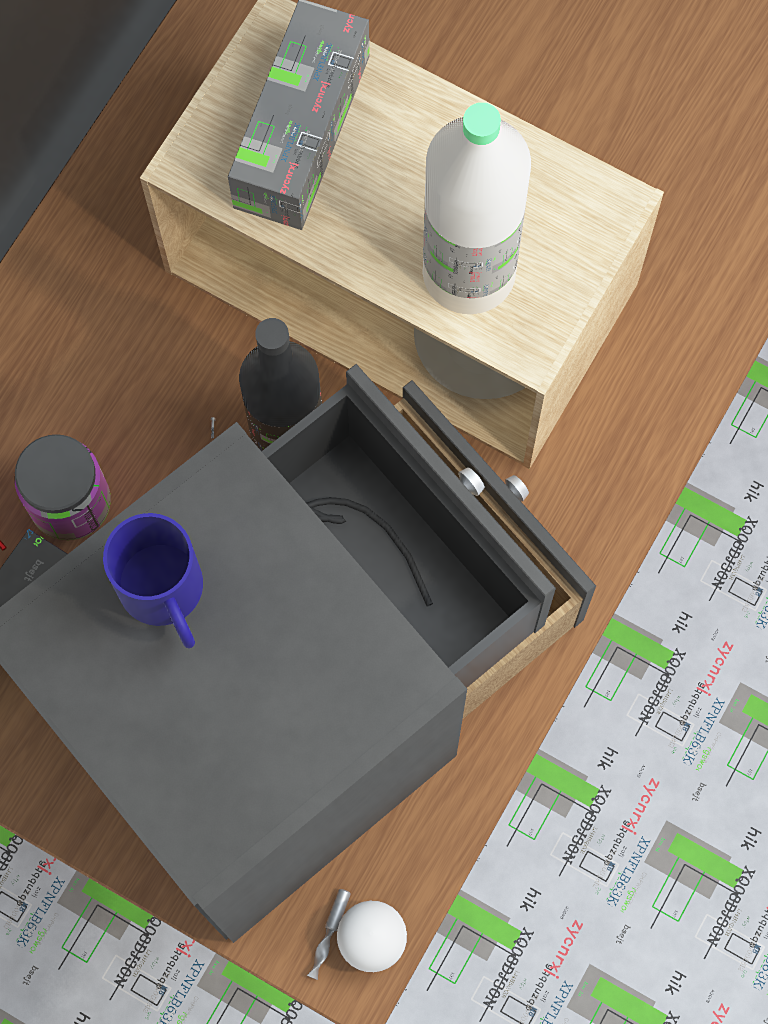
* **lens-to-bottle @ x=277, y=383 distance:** 6.4 feet
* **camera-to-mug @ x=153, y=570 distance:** 5.8 feet
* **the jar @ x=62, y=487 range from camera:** 6.7 feet
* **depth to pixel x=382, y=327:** 7.2 feet
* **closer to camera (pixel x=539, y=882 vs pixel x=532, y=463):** pixel x=532, y=463
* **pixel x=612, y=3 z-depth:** 7.6 feet
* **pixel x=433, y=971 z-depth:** 9.1 feet
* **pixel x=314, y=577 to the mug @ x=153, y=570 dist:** 0.4 feet
